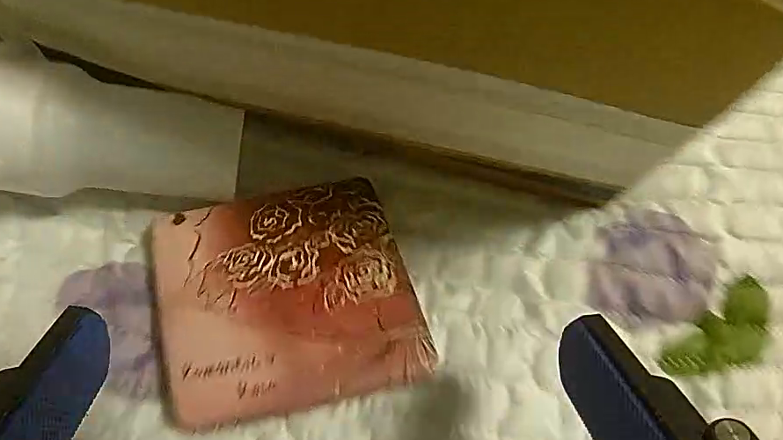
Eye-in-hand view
Ignore everything else; how wide is the pink box located at (289, 301)? Answer in a sentence. Measured across, the pink box located at (289, 301) comes to 0.07m.
Camera-to-pink box located at (289, 301) range? Answer in a sentence. From where the picture was taken, the pink box located at (289, 301) is about 0.14m away.
